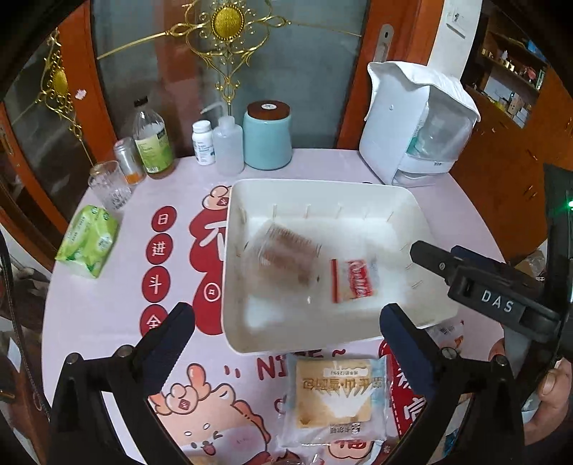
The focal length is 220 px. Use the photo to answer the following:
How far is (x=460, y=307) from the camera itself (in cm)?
32.2

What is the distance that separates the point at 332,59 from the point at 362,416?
66.5cm

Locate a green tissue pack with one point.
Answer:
(87, 239)

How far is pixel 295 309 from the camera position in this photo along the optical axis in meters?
0.308

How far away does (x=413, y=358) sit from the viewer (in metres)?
0.070

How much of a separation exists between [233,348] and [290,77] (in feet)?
1.746

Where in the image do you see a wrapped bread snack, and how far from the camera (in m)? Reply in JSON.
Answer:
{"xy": [340, 397], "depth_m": 0.220}

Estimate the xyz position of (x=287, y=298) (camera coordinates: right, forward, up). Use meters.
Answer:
(0.004, 0.316, -0.082)

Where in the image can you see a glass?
(109,186)

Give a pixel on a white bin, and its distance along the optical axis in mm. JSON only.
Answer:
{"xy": [419, 216], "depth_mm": 328}

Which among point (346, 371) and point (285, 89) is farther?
point (285, 89)

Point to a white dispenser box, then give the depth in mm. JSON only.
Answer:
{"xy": [415, 125], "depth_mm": 319}

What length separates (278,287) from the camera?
1.060 ft

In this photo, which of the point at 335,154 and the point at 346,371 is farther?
the point at 335,154

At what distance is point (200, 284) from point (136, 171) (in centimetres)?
32.3

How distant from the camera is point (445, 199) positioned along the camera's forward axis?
49.7cm

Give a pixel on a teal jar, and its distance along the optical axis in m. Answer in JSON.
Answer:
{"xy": [266, 136], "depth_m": 0.400}

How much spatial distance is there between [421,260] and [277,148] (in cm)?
37.3

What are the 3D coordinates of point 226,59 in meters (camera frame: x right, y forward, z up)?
(-0.121, 0.331, 0.384)

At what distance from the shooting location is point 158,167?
0.408m

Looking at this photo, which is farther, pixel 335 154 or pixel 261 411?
pixel 335 154

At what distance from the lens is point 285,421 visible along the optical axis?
208 millimetres

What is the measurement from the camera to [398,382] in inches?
9.90
